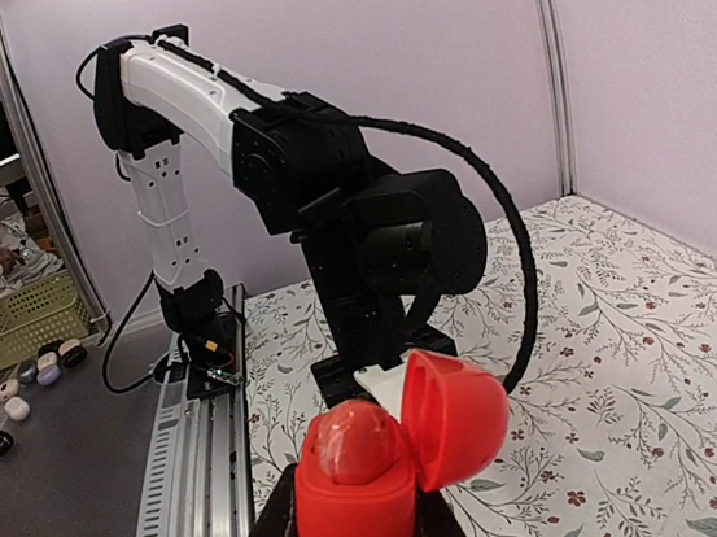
is point (482, 406) closer than 4 centimetres to the camera no
I'd like the distance from the camera to point (221, 479). A rough figure will do. Write numbers in words. forty-two centimetres
What's the z-distance of point (326, 241) from the camera? A rough figure will do. Write numbers in words. twenty-eight centimetres
In this photo, does point (634, 450) lie less than 71 centimetres from the point the shot was taken from? yes
Under 40 centimetres from the camera, point (508, 315)? no
Can you tell if point (699, 214) is more than 99 centimetres away from the camera? no
